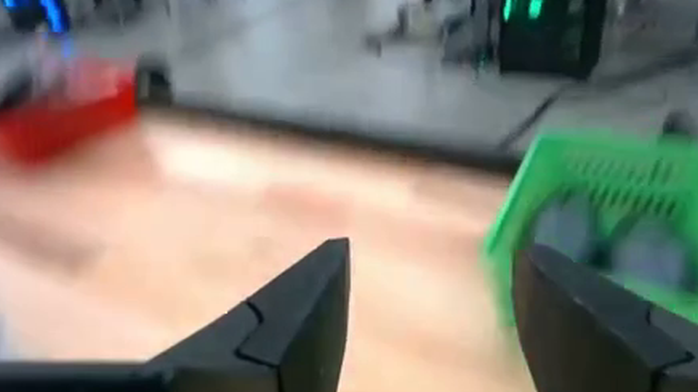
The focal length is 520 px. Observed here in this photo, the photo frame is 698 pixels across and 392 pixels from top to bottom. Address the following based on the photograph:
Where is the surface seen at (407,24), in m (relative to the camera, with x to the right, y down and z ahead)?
(0.453, -1.318, 3.921)

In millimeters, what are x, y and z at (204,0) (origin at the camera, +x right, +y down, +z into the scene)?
(-1462, -1984, 5273)

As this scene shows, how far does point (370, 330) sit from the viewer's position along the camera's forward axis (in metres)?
0.305

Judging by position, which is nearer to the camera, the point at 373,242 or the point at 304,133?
the point at 373,242

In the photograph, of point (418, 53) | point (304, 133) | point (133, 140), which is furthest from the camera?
point (418, 53)

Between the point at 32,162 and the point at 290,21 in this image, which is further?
the point at 290,21

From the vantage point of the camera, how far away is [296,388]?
0.068 m

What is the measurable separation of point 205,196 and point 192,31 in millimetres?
4429

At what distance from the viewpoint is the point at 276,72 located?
340.3cm

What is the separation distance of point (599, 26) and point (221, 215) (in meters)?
2.749

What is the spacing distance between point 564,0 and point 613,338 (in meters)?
2.899

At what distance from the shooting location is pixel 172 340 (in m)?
0.319

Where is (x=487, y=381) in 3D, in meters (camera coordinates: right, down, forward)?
(0.071, 0.094, 0.266)

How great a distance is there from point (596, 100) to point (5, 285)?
264.8 centimetres

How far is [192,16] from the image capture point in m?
4.880

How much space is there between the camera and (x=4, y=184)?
0.516 metres

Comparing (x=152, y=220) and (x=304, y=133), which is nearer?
(x=152, y=220)

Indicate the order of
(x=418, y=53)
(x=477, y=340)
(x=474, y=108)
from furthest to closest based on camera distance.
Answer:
(x=418, y=53) → (x=474, y=108) → (x=477, y=340)

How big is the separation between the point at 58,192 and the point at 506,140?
2.028 m

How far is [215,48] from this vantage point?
400.6cm

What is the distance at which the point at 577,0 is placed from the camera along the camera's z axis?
2535 mm

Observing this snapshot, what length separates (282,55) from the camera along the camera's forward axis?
3676 mm

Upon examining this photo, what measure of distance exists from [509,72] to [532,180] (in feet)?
9.053
